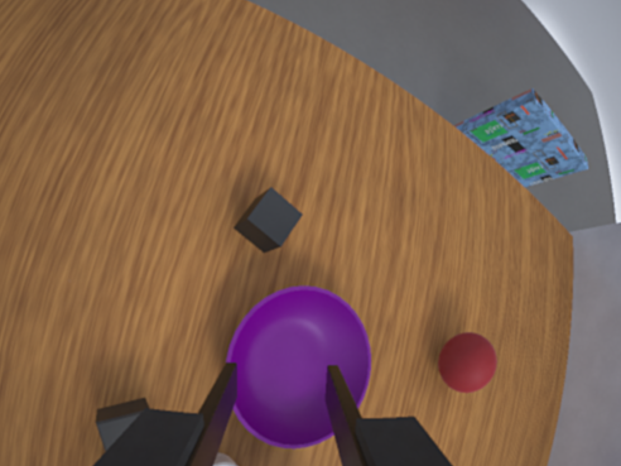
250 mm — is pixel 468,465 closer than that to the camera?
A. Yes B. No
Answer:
B
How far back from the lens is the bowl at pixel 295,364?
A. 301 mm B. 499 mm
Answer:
A
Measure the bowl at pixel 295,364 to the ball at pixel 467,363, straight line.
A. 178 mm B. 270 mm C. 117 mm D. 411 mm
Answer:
A
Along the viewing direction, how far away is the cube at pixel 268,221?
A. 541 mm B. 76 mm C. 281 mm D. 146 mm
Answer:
C
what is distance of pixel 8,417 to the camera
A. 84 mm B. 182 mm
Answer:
B
